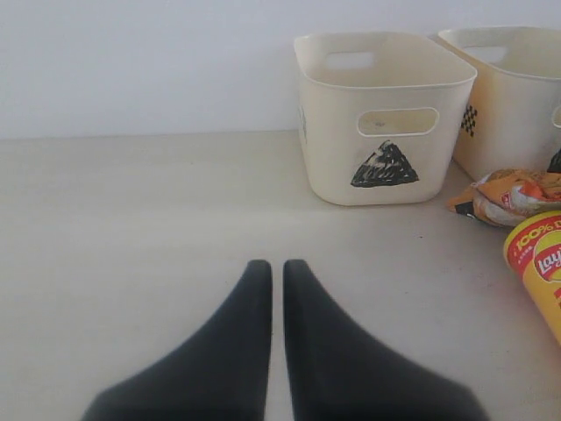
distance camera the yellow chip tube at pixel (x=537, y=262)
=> The yellow chip tube at pixel (x=537, y=262) appears at a camera distance of 33.9 cm.
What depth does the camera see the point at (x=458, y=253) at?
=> From the viewpoint of this photo, the point at (x=458, y=253) is 42.6 cm away.
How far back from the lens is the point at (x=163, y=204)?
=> The point at (x=163, y=204) is at a depth of 51.4 cm.
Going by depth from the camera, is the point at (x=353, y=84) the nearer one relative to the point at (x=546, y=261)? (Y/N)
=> N.
